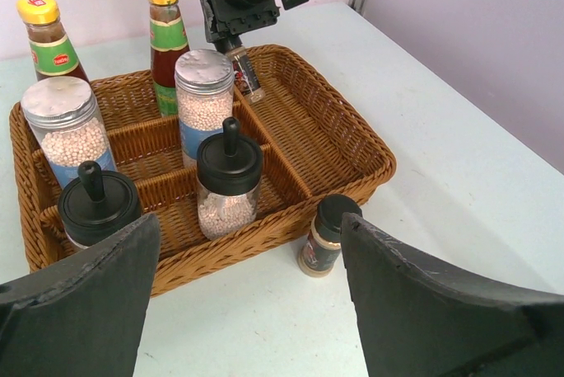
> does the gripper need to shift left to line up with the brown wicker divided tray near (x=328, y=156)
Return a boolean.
false
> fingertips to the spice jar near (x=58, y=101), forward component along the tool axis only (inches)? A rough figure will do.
6 inches
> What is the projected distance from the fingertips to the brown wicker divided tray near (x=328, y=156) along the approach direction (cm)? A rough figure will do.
25 centimeters
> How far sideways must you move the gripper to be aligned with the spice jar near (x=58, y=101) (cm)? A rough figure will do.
left 16 centimeters
